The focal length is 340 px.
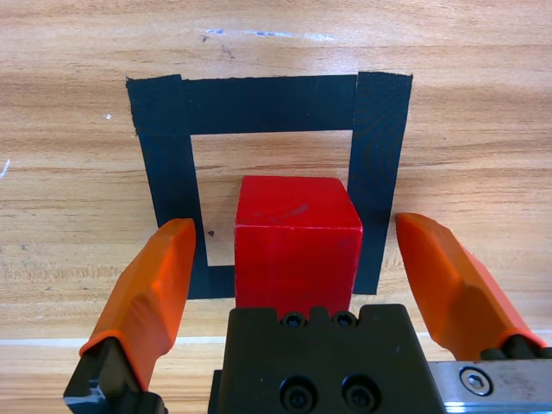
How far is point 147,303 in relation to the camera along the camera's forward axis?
0.10m

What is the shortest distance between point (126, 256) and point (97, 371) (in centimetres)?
8.8

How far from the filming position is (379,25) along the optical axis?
0.11m

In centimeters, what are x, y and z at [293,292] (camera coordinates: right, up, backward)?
(0.6, -2.8, -11.6)

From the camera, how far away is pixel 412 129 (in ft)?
0.43

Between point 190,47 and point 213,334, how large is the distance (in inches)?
5.44

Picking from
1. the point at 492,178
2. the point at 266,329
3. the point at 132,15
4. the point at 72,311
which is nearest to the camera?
the point at 266,329

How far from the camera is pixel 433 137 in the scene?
131mm

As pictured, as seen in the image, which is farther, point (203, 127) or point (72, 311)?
point (72, 311)

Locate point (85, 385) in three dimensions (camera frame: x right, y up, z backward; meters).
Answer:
(-0.041, -0.038, -0.073)

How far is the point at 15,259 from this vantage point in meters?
0.16

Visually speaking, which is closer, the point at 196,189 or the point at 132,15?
the point at 132,15

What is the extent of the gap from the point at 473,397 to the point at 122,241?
0.14 metres

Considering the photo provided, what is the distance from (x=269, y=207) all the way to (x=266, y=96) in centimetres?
4.2

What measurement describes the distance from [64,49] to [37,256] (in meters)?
0.10

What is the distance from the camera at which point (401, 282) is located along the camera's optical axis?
0.17 m

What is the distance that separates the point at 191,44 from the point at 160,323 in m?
0.09

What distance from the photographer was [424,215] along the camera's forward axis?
147 millimetres

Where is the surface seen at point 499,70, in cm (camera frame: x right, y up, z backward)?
(8.0, 5.0, -12.0)

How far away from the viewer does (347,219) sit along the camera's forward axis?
4.33 inches

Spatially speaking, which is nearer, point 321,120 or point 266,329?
point 266,329

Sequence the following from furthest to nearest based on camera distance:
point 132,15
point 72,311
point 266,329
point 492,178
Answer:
point 72,311, point 492,178, point 132,15, point 266,329

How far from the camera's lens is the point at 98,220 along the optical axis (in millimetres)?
147
